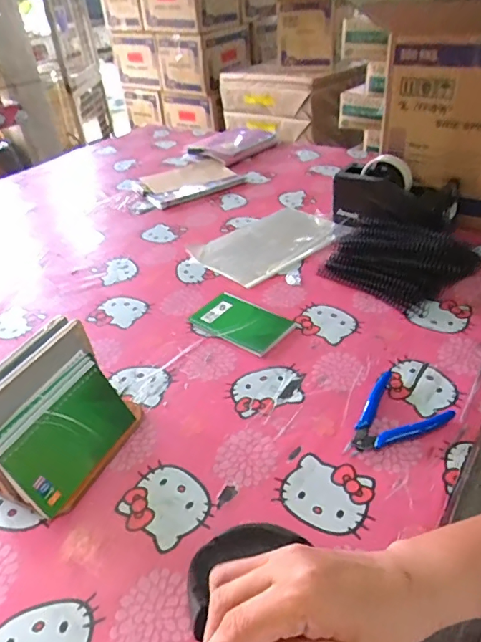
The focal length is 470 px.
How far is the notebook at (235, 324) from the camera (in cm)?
65.5
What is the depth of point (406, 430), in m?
0.499
